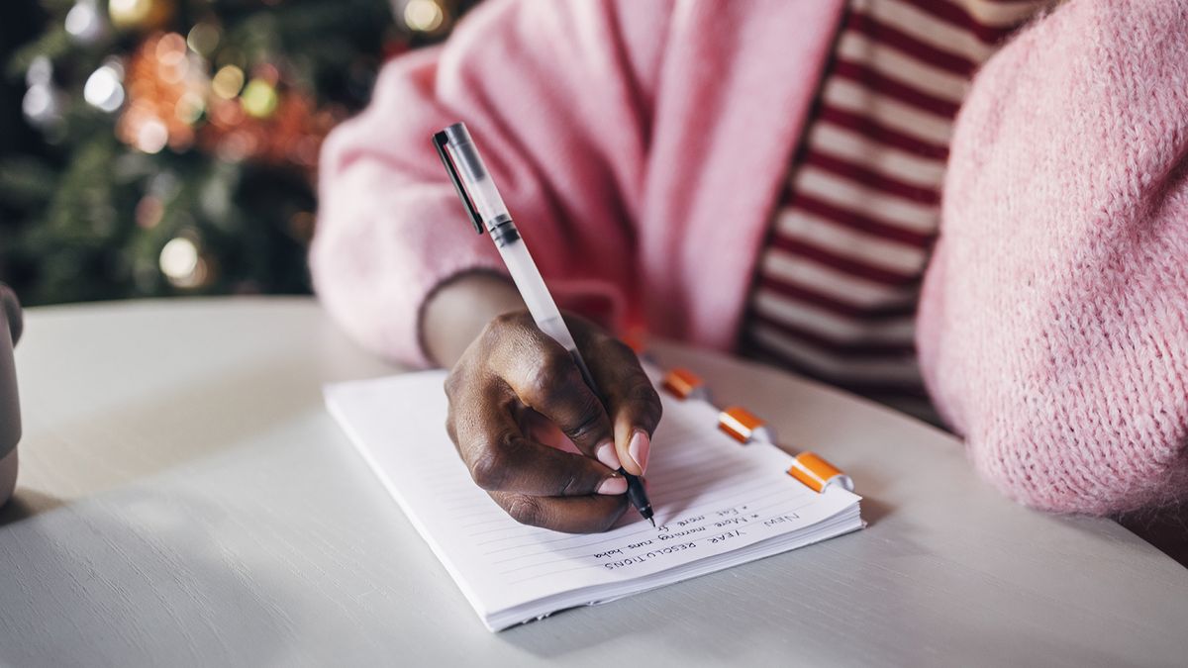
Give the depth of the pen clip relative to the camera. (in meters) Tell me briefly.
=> 0.404 metres, roughly.
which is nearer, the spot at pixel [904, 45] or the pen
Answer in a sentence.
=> The closer one is the pen.
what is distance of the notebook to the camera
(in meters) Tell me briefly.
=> Roughly 0.358 metres from the viewpoint.
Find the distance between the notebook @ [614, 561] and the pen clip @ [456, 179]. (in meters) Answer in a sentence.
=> I'd say 0.137 metres.
